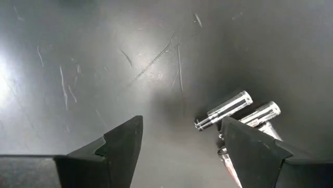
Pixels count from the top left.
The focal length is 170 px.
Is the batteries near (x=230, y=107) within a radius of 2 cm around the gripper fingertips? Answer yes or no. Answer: no
